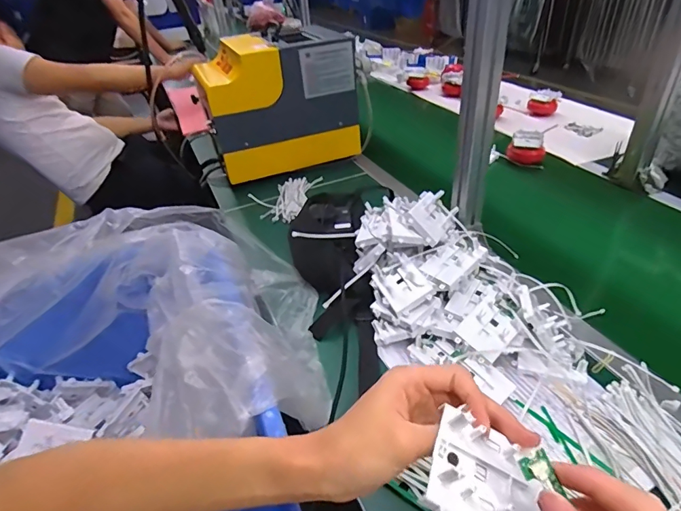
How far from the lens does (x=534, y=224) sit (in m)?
1.02

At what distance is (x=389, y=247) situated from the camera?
2.060 feet

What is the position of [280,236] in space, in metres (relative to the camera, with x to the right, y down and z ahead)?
(-0.116, -0.038, 0.841)

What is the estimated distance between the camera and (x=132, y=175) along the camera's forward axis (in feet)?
4.80

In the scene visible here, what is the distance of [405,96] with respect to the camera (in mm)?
1525

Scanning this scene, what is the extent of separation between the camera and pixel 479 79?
0.59 m

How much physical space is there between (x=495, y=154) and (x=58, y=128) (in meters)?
1.27

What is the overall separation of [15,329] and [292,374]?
1.244 ft

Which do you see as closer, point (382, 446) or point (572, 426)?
point (382, 446)

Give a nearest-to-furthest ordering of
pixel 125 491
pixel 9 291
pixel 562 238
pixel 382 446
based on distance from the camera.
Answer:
1. pixel 382 446
2. pixel 125 491
3. pixel 9 291
4. pixel 562 238

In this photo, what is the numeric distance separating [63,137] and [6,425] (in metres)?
1.08

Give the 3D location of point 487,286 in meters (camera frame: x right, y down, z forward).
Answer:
(0.202, 0.042, 0.575)

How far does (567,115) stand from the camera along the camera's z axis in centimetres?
118.6

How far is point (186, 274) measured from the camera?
49.5 cm

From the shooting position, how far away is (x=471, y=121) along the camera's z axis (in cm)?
62.3

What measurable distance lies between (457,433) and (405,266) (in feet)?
1.12

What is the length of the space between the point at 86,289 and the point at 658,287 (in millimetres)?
1076

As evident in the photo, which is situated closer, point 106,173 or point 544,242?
point 544,242

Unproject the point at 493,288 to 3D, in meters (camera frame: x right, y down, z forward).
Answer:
(0.207, 0.044, 0.566)

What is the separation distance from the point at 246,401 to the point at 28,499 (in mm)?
160

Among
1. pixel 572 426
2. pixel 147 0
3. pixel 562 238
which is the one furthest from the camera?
pixel 147 0

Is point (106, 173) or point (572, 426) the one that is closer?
point (572, 426)

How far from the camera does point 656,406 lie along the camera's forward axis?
465mm
